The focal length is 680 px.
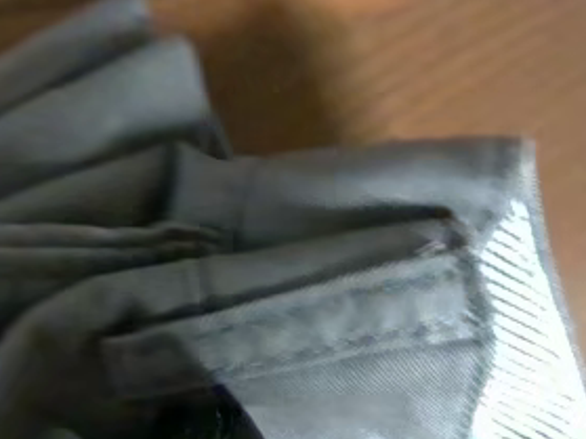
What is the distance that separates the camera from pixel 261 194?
4.35 inches

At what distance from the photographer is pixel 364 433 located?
0.365 feet

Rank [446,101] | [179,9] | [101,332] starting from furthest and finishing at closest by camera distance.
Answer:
1. [446,101]
2. [179,9]
3. [101,332]

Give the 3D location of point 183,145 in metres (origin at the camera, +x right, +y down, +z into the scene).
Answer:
(-0.019, -0.013, 0.117)

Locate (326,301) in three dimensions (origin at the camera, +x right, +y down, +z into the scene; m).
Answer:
(0.004, 0.012, 0.101)

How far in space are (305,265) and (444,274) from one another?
2.1cm

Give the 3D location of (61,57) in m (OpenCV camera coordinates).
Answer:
(-0.038, -0.027, 0.108)

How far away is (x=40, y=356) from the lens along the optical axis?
0.09 meters

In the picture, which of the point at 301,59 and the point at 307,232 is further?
the point at 301,59

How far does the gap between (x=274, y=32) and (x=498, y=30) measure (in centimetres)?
6.9

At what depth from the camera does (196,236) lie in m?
0.11

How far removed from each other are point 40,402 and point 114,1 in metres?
0.07

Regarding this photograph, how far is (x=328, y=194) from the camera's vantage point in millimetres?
111

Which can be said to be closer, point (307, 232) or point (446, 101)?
point (307, 232)

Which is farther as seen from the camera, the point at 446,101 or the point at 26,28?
the point at 446,101

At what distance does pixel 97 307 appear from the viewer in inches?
3.76

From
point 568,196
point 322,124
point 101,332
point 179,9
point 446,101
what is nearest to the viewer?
point 101,332

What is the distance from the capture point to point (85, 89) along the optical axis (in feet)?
0.36

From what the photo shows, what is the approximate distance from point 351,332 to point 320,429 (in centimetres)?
1.7

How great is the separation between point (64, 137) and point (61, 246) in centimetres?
1.8

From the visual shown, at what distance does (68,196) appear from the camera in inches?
4.16

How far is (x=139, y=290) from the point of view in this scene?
0.10 meters
